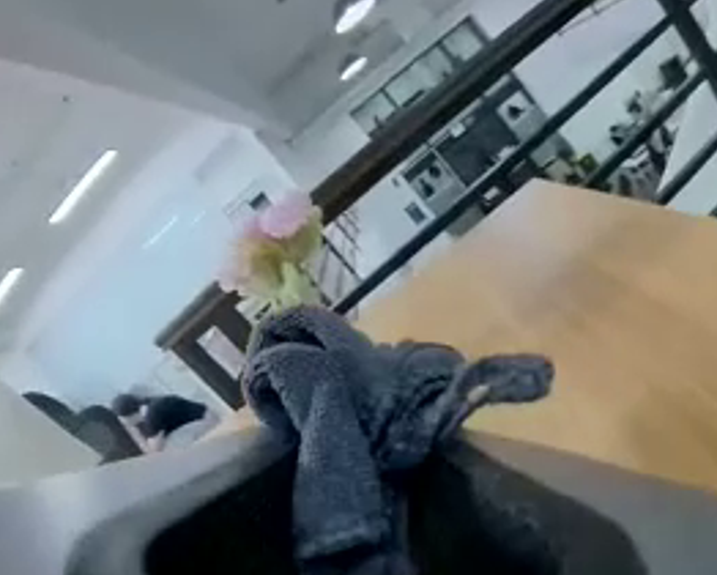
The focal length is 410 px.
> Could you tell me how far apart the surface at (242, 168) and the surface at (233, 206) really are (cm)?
approx 51.8 centimetres
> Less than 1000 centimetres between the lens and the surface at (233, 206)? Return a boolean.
true
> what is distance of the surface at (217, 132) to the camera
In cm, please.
Somewhere near 502.4 centimetres.
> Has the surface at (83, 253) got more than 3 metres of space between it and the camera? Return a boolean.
true
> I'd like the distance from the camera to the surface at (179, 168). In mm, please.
It's 5102 millimetres away.
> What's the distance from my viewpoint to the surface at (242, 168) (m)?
Looks like 5.163 metres.
